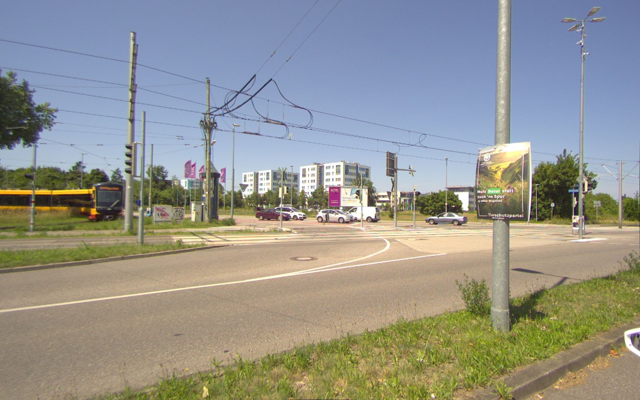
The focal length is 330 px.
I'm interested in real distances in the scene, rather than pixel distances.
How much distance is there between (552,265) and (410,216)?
4326 cm

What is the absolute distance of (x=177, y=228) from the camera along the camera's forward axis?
20048mm

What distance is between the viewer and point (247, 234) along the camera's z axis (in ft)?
56.9

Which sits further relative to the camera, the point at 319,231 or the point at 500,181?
the point at 319,231

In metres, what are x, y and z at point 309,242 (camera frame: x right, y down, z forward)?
(-0.53, 1.60, 13.77)

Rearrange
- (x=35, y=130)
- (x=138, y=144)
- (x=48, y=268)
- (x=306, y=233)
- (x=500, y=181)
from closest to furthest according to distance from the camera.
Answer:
1. (x=500, y=181)
2. (x=48, y=268)
3. (x=138, y=144)
4. (x=306, y=233)
5. (x=35, y=130)

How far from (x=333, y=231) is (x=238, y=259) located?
11.3 meters

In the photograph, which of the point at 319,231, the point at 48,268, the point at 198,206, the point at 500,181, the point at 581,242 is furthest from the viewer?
the point at 198,206

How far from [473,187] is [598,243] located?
14.3 meters

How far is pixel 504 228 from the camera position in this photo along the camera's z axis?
149 inches

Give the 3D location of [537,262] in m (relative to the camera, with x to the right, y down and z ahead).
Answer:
(5.82, 1.56, 8.90)

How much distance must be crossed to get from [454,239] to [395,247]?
4.89 m

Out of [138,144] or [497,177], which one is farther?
[138,144]

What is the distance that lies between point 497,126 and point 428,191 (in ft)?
206

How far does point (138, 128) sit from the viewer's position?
11211 millimetres

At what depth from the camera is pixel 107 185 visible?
2927 cm

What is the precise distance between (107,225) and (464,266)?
20583 mm

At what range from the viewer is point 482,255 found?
10197 millimetres

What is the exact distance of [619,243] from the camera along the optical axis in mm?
14066

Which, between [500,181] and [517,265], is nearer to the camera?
[500,181]

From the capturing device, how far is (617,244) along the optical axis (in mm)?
13604

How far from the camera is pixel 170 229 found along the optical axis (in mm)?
19127

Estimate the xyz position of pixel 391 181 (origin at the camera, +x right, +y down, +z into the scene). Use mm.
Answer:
(6393, -1883, 30356)
